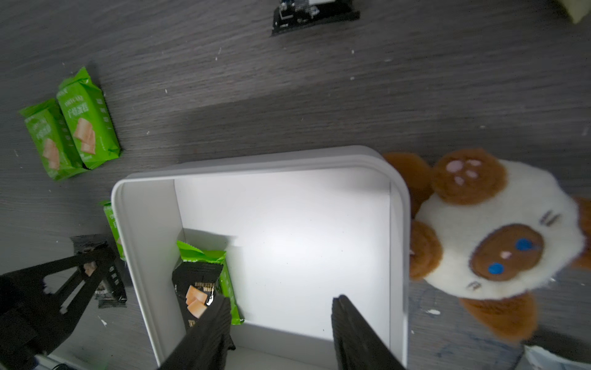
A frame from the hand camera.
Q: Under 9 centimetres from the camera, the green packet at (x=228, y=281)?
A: no
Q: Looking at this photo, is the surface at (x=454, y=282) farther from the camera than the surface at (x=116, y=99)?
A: no
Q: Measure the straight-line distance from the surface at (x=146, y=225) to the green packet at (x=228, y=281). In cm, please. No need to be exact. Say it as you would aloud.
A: eight centimetres
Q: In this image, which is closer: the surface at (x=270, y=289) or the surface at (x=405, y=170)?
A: the surface at (x=405, y=170)
